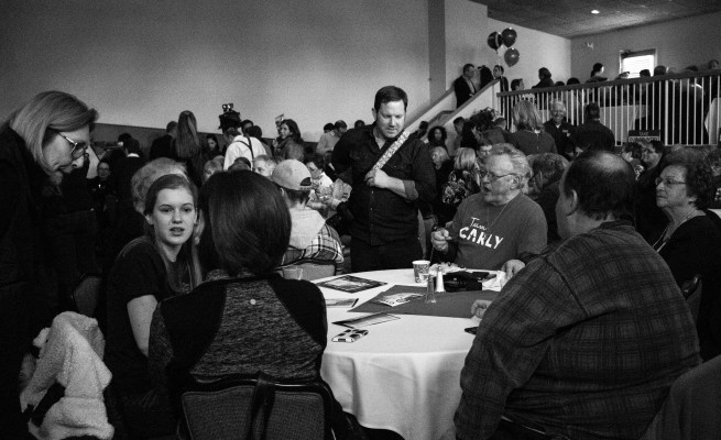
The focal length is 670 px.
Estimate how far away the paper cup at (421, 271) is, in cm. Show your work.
Endpoints: (420, 259), (420, 283)
Physical size ~ 10.5 cm
Size in pixels = 283 - 259 = 24 px
Depth = focal length * physical size / size in pixels = 670 * 10.5 / 24 = 293.1 cm
